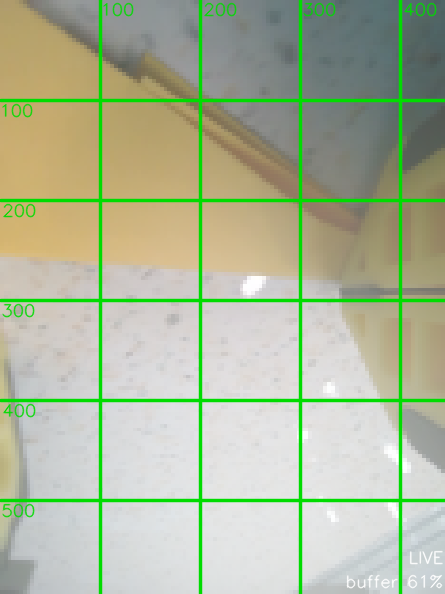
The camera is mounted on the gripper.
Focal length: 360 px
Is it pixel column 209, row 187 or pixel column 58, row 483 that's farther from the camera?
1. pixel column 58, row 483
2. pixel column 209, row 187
1

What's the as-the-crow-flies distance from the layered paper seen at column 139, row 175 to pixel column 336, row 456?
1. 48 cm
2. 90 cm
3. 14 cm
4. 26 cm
3

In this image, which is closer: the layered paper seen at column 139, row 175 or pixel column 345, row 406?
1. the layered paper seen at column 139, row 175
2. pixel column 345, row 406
1

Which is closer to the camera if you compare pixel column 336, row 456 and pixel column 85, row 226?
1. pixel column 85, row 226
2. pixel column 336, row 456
1

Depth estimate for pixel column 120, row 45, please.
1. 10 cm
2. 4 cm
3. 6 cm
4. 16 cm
3

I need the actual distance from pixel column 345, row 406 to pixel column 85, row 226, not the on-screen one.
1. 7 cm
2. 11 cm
2

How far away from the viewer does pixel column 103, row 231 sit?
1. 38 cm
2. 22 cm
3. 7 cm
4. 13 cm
3

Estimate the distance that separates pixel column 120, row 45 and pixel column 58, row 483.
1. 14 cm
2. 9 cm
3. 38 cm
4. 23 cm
1

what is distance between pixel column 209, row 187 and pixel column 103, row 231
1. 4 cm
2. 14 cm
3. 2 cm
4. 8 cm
3

